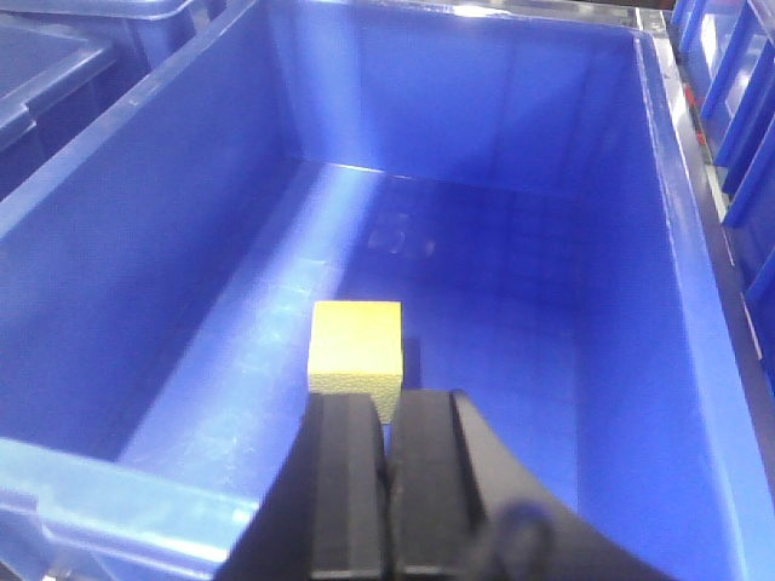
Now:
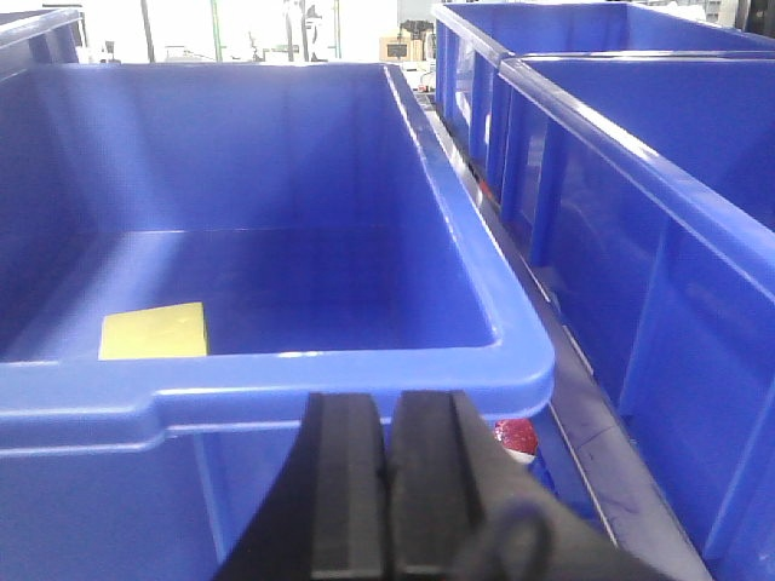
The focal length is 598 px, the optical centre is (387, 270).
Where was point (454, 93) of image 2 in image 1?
[702, 16]
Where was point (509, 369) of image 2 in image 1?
out of view
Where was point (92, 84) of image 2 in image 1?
[320, 14]
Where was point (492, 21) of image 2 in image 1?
out of view
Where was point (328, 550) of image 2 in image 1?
on the gripper
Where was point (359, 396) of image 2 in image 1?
on the gripper
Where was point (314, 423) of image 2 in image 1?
on the gripper
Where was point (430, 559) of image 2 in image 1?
on the gripper
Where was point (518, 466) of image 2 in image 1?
on the gripper
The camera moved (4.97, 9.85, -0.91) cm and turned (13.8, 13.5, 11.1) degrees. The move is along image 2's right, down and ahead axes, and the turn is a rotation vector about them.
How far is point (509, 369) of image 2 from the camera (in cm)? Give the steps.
Same point in image 1: out of view, so can't triangulate
Depth by eye ≈ 17.9 cm
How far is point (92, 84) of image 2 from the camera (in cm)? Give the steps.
Same point in image 1: (320, 14)
Lens distortion: small
Corrected for the turn = (320, 14) rotated by (-13.8, -13.5, -11.1) degrees = (146, 191)
Parallax in y = 191 - 84 = 107 px
Pixels from centre = 191 - 270 = -79 px
Depth = (focal length × move down - pixels from centre × move ahead) / parallax = (598 × 9.85 - (-79) × (-0.91)) / 107 = (5890.3 - 71.89) / 107 = 5818.41 / 107 = 54.4 cm
